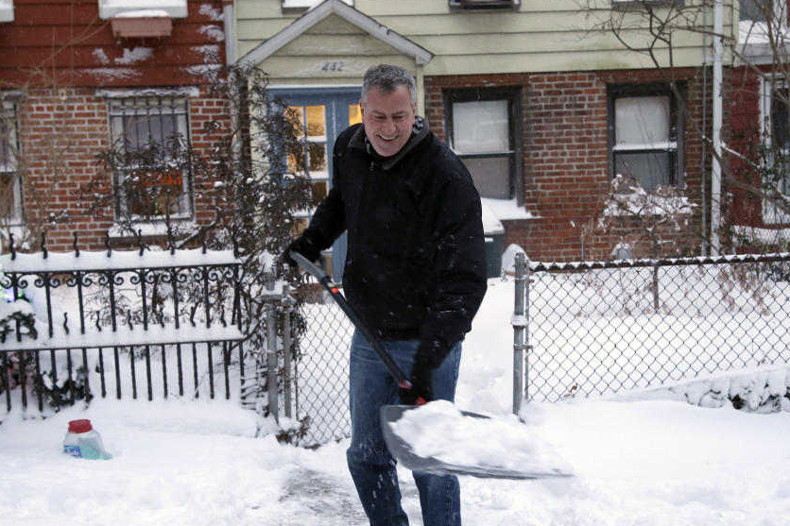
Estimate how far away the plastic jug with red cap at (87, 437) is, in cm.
480.5
